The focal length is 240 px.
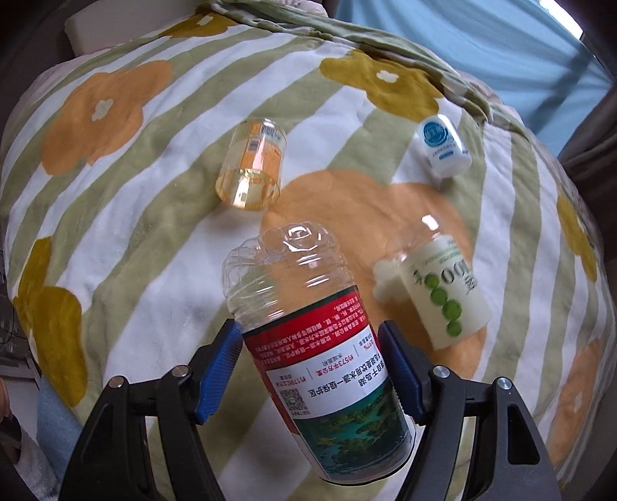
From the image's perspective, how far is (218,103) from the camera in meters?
0.282

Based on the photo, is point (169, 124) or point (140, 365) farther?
point (169, 124)

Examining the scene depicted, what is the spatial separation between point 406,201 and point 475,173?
0.549 ft

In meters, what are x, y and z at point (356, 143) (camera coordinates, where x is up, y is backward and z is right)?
(0.155, -0.277, 0.063)

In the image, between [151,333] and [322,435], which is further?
[151,333]

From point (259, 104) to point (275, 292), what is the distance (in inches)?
12.37

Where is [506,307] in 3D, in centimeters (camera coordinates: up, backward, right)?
(-5.7, -22.2, 25.6)

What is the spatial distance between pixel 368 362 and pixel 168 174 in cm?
28.0

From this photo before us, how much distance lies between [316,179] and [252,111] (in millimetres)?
152

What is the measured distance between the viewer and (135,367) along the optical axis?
0.507 ft

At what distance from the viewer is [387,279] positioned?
0.223 meters

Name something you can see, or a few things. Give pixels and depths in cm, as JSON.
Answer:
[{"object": "red-label cup", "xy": [309, 332], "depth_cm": 8.7}]

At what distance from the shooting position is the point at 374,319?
205 mm

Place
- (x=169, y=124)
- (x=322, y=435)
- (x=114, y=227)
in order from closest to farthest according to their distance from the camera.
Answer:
(x=322, y=435)
(x=114, y=227)
(x=169, y=124)

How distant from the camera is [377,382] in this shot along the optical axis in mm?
89

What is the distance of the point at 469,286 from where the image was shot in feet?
0.520

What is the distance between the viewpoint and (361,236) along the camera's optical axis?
23.4 cm

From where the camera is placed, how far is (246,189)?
0.218 m
